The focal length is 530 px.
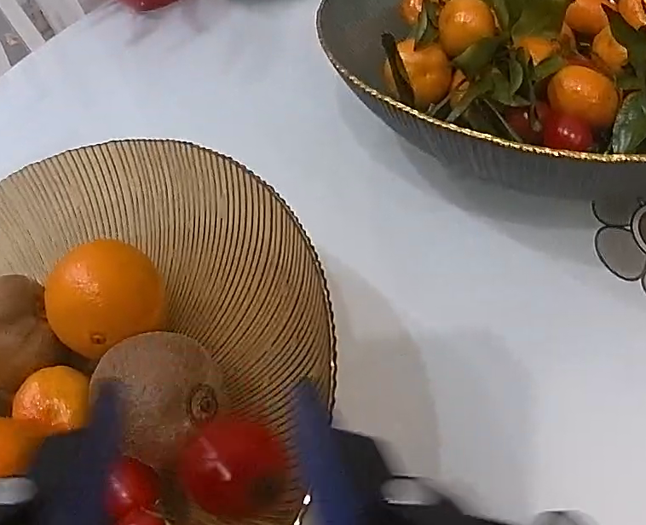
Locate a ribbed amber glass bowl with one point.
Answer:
[204, 210]

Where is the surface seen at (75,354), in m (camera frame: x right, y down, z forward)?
(-0.119, 0.046, 0.234)

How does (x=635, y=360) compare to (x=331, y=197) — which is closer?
(x=635, y=360)

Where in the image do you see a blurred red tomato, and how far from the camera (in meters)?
[233,463], 0.165 meters

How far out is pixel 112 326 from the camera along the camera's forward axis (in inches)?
8.24

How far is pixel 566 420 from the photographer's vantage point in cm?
19.3

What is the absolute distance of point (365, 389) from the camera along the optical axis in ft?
0.724

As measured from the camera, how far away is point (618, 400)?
19.2cm

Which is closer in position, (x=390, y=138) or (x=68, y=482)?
(x=68, y=482)

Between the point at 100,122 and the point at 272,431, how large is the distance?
13.01 inches

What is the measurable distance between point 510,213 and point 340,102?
0.146m

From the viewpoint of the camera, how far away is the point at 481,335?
22.6cm

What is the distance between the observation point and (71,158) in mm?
249

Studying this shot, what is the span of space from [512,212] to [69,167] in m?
0.233

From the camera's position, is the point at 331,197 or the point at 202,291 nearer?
the point at 202,291

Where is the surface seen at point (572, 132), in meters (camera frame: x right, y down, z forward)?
(0.134, -0.066, 0.249)

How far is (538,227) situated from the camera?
25.3cm

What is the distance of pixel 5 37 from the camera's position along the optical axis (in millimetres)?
612

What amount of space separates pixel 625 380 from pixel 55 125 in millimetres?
468
